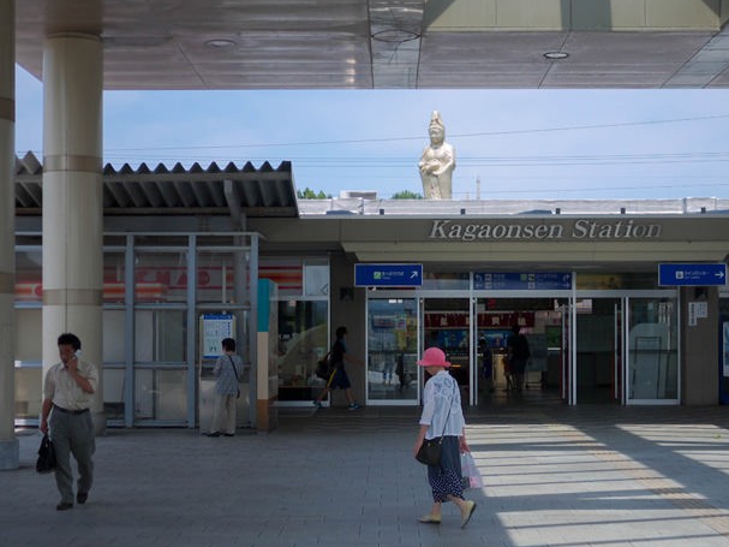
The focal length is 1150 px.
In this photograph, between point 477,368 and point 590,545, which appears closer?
point 590,545

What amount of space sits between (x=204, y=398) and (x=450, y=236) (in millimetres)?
6215

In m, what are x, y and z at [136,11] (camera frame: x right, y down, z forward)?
(-3.17, -3.65, 16.48)

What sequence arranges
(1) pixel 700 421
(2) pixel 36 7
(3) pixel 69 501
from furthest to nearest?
(1) pixel 700 421, (2) pixel 36 7, (3) pixel 69 501

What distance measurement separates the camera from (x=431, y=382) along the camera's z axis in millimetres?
9467

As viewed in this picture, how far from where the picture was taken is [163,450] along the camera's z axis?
15.9m

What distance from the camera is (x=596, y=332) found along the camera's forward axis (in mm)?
24858

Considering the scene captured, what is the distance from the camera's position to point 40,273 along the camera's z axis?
19542 millimetres

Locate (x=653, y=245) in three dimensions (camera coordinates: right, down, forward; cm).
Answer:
(564, -54, 2217)

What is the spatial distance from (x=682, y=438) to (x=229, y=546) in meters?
9.96

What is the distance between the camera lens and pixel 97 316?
17.5 meters

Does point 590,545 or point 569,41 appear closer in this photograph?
point 590,545

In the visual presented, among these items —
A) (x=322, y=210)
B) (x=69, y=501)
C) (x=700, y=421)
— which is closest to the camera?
(x=69, y=501)

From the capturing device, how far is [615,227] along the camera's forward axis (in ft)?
71.7

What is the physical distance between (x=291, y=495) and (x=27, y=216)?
1089 centimetres

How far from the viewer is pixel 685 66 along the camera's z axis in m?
19.1

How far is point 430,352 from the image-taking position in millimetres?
9593

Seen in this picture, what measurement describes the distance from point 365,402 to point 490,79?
24.0 ft

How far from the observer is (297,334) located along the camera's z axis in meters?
24.3

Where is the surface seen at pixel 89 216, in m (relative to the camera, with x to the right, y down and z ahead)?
(-4.08, -0.83, 17.48)

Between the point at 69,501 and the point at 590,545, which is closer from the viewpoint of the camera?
the point at 590,545

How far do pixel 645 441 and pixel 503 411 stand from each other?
6.07 m

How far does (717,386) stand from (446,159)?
11.6 metres
